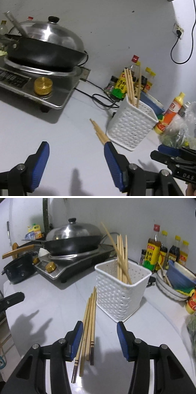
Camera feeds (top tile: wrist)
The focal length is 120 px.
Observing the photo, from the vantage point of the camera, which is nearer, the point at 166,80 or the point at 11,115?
the point at 11,115

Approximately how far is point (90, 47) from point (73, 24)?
0.18 m

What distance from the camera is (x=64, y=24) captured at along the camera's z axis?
56.1 centimetres

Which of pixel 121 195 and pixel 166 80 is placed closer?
pixel 121 195

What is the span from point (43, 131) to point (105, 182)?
0.572 ft

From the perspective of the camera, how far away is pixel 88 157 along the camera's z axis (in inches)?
8.75

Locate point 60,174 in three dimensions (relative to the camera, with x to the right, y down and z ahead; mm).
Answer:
(-60, 130, 159)

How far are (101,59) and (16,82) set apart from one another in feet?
1.69

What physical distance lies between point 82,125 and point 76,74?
204 mm

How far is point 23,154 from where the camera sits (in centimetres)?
15.5

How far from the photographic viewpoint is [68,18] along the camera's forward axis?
547 mm

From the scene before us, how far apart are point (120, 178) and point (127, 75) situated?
12.79 inches

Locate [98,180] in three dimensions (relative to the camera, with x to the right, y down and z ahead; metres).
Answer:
(0.007, 0.154, 0.182)

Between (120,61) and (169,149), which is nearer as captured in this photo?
(169,149)

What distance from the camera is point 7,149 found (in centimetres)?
14.3

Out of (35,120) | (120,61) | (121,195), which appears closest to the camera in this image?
(121,195)

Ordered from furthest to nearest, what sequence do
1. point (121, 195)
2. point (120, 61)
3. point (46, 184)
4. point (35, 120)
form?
1. point (120, 61)
2. point (35, 120)
3. point (121, 195)
4. point (46, 184)

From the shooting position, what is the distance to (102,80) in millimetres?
705

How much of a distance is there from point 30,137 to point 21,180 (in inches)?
6.91

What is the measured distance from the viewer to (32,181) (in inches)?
2.03

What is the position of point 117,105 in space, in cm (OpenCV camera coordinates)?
(9.6, 3.6, 56.6)

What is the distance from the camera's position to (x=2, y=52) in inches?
14.51

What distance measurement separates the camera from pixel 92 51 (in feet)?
2.09
